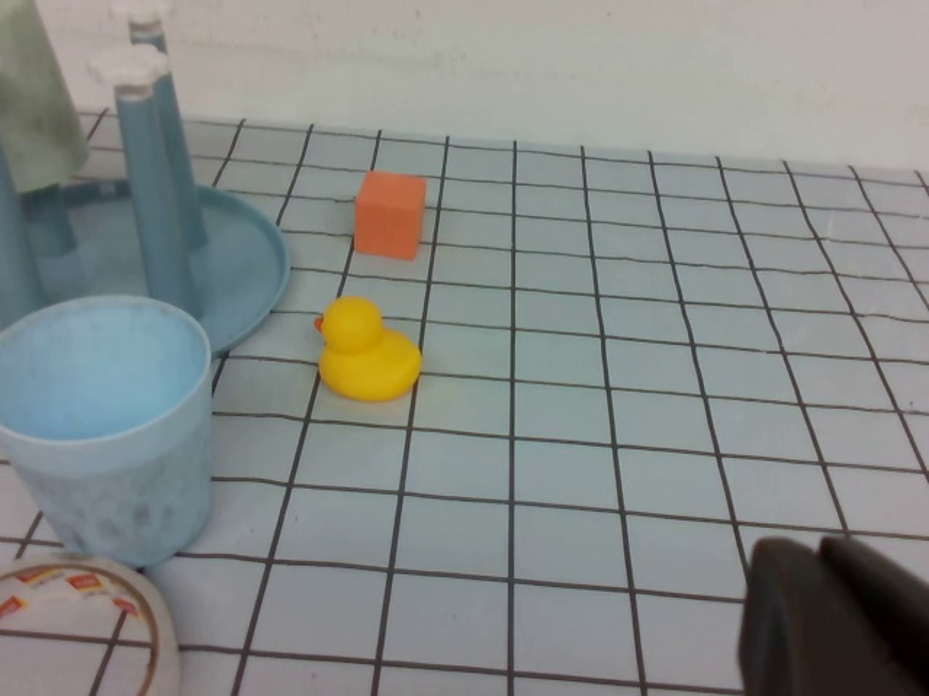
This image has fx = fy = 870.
Prompt: Figure out whether the tape roll or the cup stand is nearer the camera.
Response: The tape roll

Prompt: Am I right that the yellow duck is wider than 3 centimetres? (yes/no)
Response: Yes

Prompt: The orange block — how wide is it in reality, in cm?
Response: 3.5 centimetres

Prompt: Hey, which is nearer the camera, the yellow duck or the orange block?
Response: The yellow duck

